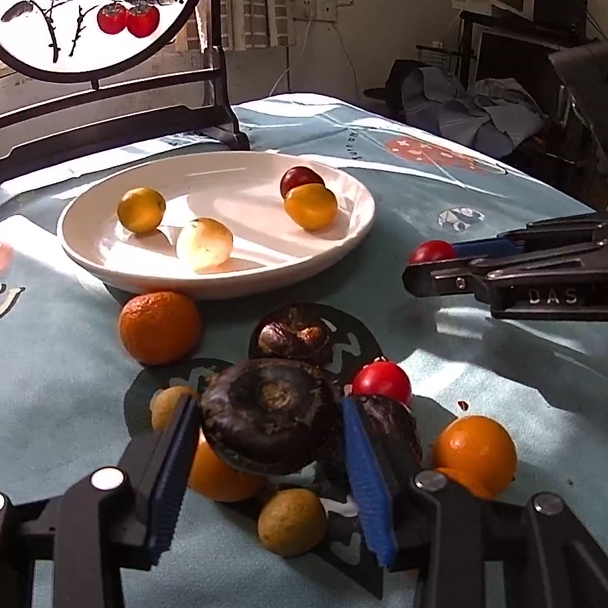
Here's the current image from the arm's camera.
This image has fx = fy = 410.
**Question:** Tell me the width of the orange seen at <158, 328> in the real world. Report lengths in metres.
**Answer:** 0.045 m.

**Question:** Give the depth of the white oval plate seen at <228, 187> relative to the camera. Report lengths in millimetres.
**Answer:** 408 mm.

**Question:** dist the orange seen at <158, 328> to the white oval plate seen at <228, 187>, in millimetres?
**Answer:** 239 mm.

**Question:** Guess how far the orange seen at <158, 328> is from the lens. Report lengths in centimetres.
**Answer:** 20.7 cm.

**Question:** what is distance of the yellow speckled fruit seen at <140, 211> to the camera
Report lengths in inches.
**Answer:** 12.1 in.

